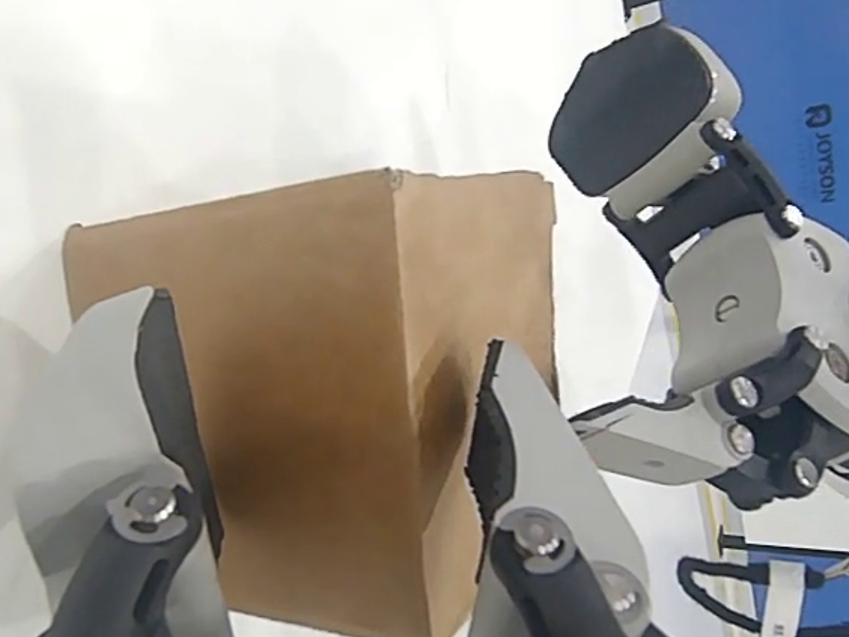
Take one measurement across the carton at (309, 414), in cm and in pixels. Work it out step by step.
Real size ≈ 7.8 cm
Opposite edges: (309, 182), (309, 627)
Apparent size = 627 - 182 = 445 px
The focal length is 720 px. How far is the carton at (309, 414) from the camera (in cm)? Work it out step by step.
Distance = focal length × real size / apparent size = 720 × 7.8 / 445 = 12.6 cm
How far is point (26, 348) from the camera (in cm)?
14.9
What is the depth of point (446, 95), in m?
0.307
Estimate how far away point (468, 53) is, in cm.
32.7
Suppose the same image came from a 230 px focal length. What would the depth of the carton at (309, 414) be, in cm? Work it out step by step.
Distance = focal length × real size / apparent size = 230 × 7.8 / 445 = 4.0 cm
